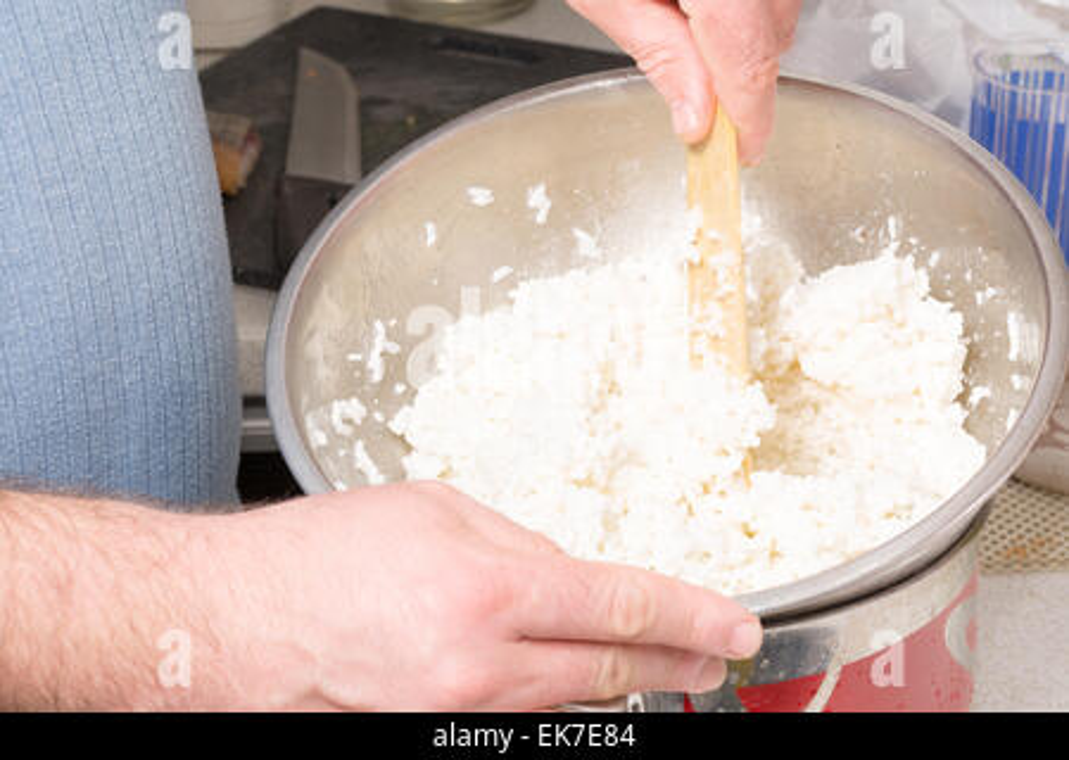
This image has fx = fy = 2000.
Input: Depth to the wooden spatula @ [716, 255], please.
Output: ~81 cm
